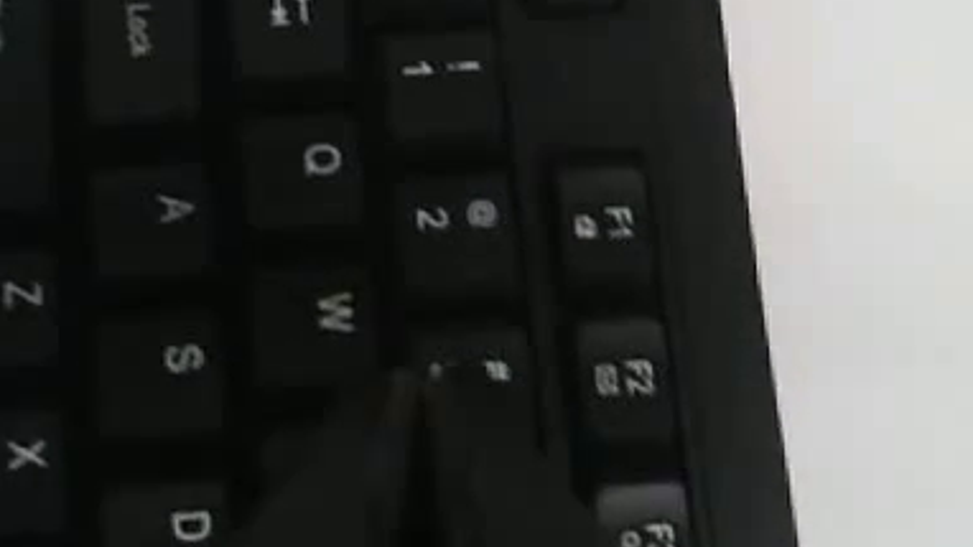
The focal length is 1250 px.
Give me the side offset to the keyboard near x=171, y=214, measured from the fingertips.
left by 1.2 inches
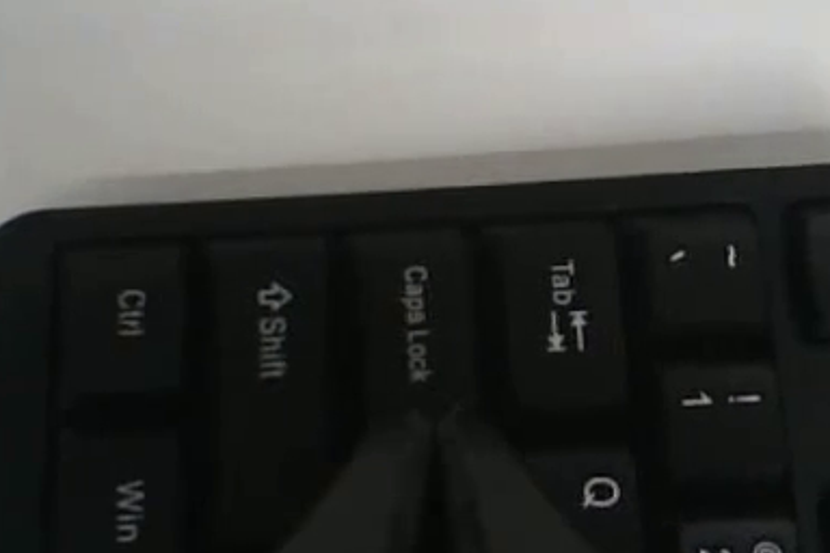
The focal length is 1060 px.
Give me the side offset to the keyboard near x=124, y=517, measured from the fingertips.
left by 1.5 inches
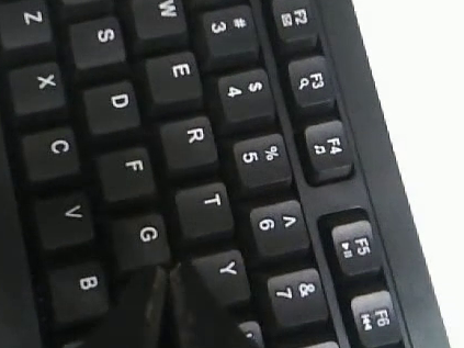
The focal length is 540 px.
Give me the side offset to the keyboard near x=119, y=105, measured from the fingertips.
left by 0.5 inches
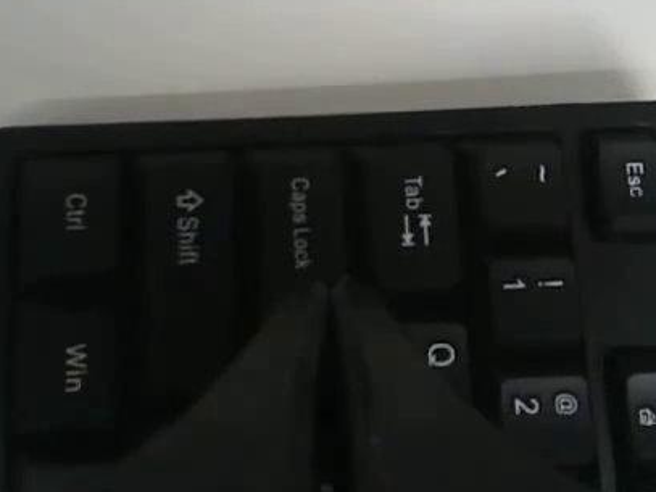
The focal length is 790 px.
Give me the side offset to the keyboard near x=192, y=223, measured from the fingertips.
left by 0.9 inches
